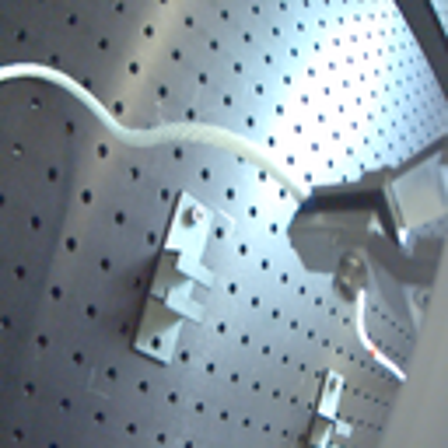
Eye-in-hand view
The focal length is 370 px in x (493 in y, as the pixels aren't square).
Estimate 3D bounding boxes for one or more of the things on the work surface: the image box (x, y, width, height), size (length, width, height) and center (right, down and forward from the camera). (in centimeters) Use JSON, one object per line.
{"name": "white metal bracket", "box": [133, 192, 81, 172], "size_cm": [8.6, 3.2, 2.9], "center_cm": [-2.8, 2.8, 23.8]}

